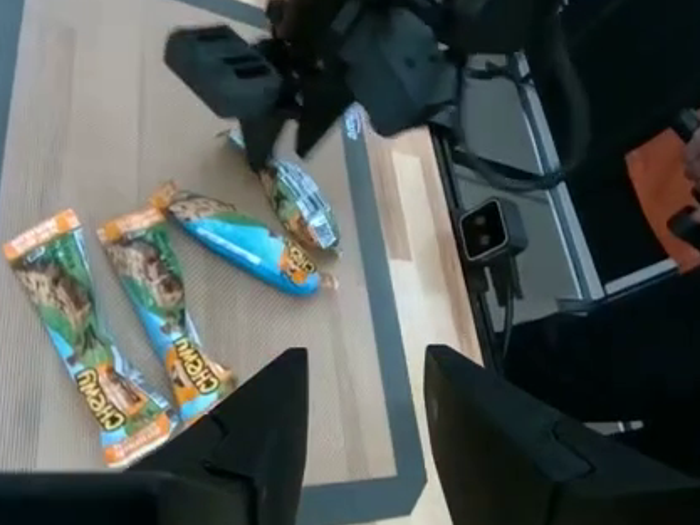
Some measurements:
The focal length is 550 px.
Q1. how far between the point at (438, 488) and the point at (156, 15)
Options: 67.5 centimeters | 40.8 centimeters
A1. 40.8 centimeters

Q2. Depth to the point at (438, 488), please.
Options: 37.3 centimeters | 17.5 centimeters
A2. 37.3 centimeters

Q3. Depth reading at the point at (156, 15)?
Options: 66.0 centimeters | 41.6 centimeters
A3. 41.6 centimeters

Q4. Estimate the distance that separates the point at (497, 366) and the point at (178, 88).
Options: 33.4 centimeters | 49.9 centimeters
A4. 33.4 centimeters

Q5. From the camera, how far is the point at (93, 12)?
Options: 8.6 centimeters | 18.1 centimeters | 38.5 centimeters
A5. 38.5 centimeters

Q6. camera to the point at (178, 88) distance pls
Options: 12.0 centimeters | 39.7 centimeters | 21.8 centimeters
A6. 39.7 centimeters

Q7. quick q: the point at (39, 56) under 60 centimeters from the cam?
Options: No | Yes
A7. Yes

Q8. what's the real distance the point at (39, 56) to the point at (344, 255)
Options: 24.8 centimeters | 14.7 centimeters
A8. 24.8 centimeters

